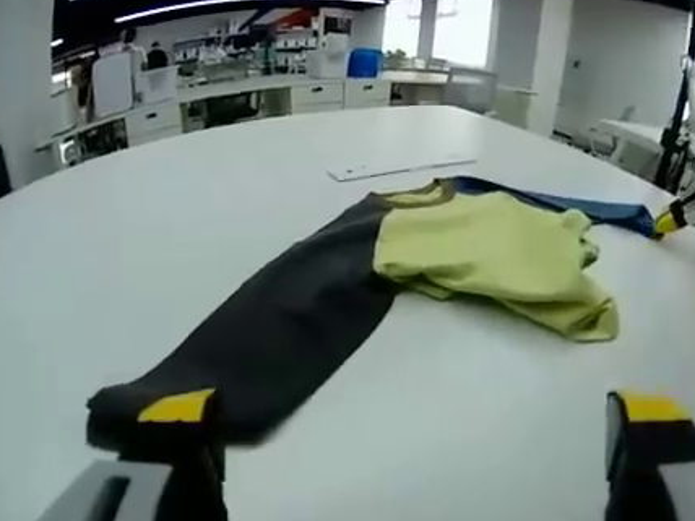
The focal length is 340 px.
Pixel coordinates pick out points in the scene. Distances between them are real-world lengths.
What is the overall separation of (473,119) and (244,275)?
994 millimetres

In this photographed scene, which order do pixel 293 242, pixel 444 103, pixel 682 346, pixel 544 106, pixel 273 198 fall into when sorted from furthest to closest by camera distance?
1. pixel 544 106
2. pixel 444 103
3. pixel 273 198
4. pixel 293 242
5. pixel 682 346

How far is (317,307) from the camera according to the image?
11.22 inches

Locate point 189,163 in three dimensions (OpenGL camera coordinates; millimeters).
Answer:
(-345, 201, -658)

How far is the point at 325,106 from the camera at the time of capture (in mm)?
2351

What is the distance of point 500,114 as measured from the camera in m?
3.42

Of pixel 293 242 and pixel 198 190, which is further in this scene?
pixel 198 190

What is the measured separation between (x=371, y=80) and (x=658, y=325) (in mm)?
2599

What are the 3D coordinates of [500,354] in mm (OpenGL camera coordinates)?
(115, -74, -237)

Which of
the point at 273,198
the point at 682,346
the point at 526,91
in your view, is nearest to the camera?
the point at 682,346

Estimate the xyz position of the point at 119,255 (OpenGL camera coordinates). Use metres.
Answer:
(-0.297, 0.004, -0.370)

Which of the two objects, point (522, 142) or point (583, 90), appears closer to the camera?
point (522, 142)

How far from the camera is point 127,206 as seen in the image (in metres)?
0.49

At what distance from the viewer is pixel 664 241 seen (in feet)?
1.22

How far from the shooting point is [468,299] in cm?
29.4

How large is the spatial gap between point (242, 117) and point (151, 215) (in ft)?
9.96

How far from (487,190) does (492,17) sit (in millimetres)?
5774

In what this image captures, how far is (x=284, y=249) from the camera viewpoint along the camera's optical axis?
0.37 m

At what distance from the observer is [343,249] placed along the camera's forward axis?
1.175ft

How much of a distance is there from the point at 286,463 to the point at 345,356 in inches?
3.68

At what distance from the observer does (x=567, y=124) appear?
431.8cm

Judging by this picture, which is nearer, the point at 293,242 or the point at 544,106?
the point at 293,242

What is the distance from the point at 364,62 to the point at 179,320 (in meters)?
2.75
